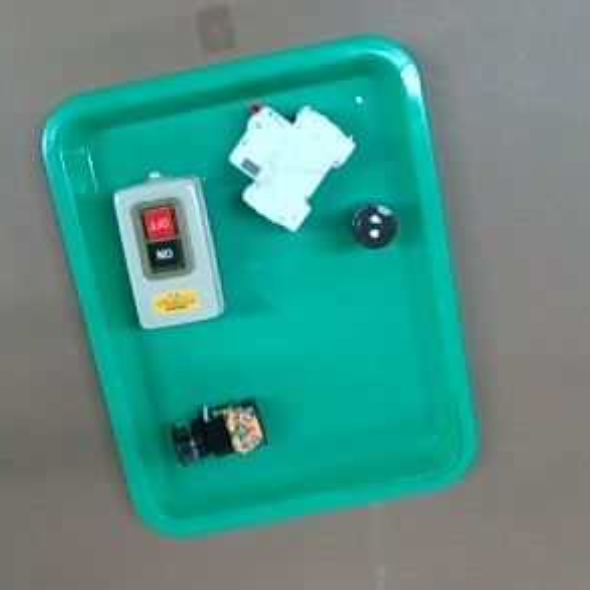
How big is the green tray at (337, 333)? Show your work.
Real size ≈ 33.0 cm
Edge pixels: (221, 64), (310, 510)
Size in pixels = √((310 − 221)² + (510 − 64)²) = 455 px
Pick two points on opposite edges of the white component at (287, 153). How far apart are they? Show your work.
Real size ≈ 7.8 cm
Edge pixels: (250, 207), (317, 111)
Size in pixels = √((317 − 250)² + (207 − 111)²) = 117 px
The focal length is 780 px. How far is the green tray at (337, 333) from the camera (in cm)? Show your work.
Depth = focal length × real size / size in pixels = 780 × 33.0 / 455 = 56.6 cm
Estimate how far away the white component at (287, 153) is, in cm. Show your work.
Depth = focal length × real size / size in pixels = 780 × 7.8 / 117 = 52.0 cm
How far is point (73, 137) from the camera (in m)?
0.542
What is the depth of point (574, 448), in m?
0.611
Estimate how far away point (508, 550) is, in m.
0.631
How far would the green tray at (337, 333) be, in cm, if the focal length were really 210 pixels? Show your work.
Depth = focal length × real size / size in pixels = 210 × 33.0 / 455 = 15.2 cm
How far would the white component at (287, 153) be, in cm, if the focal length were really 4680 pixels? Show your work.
Depth = focal length × real size / size in pixels = 4680 × 7.8 / 117 = 312.0 cm
